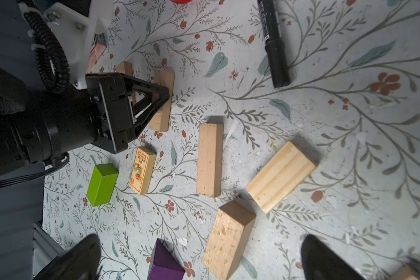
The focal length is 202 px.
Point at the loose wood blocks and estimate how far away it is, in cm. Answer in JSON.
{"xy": [209, 160], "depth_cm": 21.8}
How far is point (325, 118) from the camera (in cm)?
16.8
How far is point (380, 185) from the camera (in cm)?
14.6
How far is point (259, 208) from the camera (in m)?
0.200
